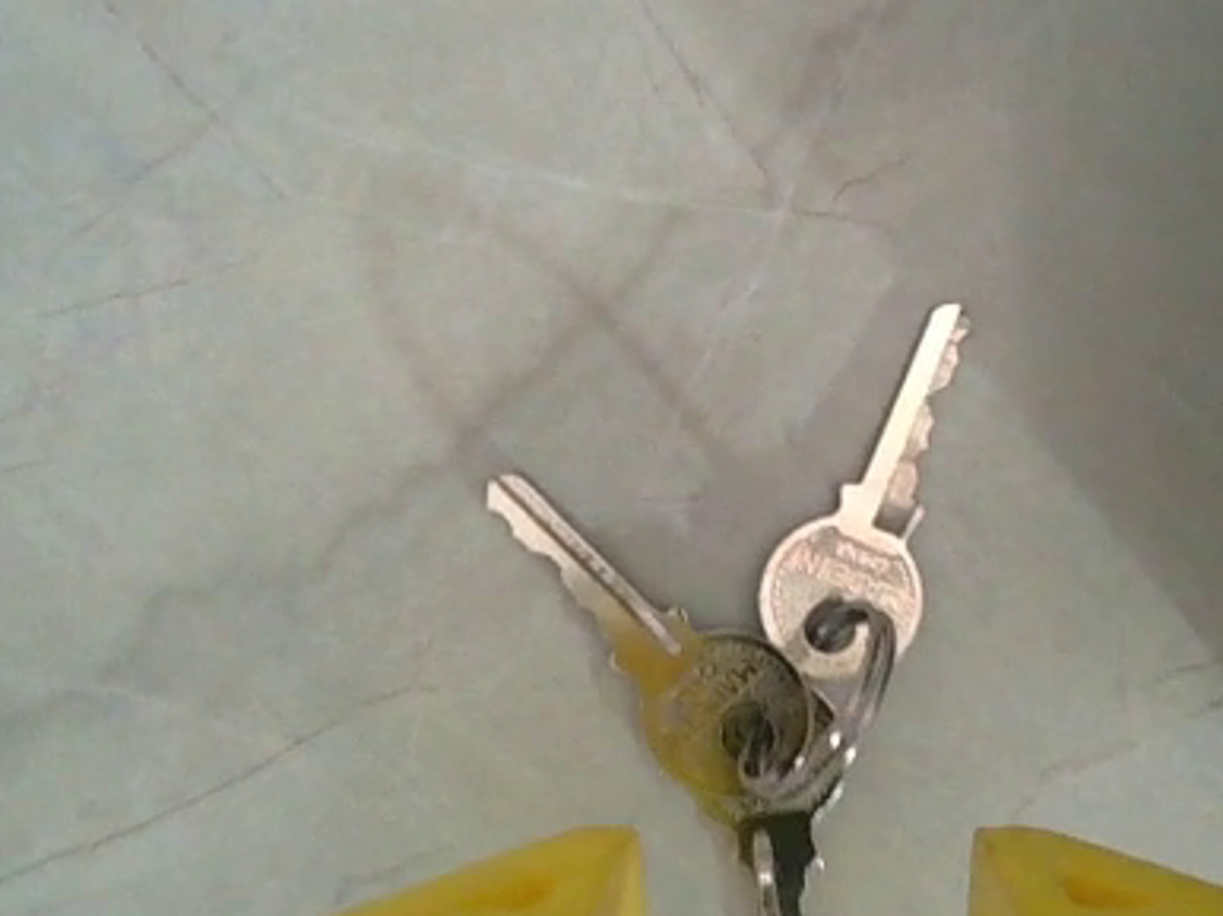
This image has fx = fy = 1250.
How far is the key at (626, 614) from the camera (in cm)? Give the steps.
True size ≈ 3.9 cm
Endpoints: (494, 482), (777, 764)
Apparent size = √((777 − 494)² + (764 − 482)²) = 400 px
Depth = focal length × true size / apparent size = 1250 × 3.9 / 400 = 12.2 cm
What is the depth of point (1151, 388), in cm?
13.0
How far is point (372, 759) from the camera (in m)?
0.118
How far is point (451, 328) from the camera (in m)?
0.120
